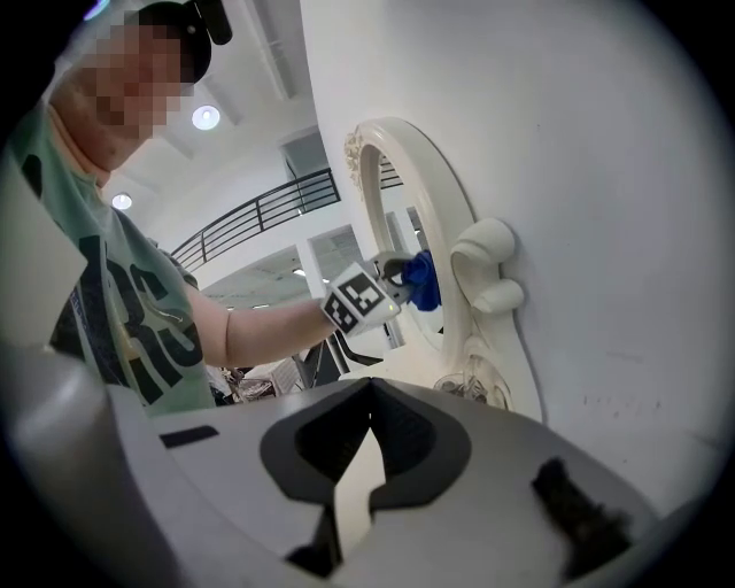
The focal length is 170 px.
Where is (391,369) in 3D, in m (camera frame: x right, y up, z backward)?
(0.091, -0.315, -0.678)

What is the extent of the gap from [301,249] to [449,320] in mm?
3089

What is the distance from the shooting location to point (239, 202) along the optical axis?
300.1cm

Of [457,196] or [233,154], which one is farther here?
[233,154]

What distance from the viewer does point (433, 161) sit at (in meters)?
0.16

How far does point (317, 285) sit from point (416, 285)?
277.0 centimetres

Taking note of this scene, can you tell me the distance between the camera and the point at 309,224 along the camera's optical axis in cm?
289.2

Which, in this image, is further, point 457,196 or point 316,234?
point 316,234

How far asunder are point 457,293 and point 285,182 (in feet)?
13.59

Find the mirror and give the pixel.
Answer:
[396, 230]

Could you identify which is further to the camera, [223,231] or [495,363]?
[223,231]

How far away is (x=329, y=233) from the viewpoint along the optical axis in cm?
291.5

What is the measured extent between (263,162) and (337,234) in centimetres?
260.2

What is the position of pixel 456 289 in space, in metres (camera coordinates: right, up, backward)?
(0.093, 0.003, -0.173)

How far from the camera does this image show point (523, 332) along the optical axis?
0.439ft

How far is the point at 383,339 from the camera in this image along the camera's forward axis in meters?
1.19

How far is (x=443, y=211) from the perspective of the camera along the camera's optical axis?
0.16 metres

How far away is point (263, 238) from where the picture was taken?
2917 mm
